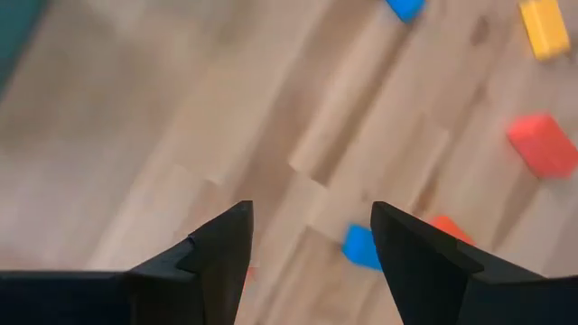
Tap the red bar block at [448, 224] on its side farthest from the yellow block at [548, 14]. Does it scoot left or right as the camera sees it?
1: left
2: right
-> 2: right
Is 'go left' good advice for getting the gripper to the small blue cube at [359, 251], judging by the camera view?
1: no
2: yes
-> 1: no
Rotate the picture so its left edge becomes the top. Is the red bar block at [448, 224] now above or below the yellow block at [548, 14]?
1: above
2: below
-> 1: above
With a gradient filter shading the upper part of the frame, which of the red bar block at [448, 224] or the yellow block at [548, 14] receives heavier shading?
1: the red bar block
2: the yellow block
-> 2: the yellow block
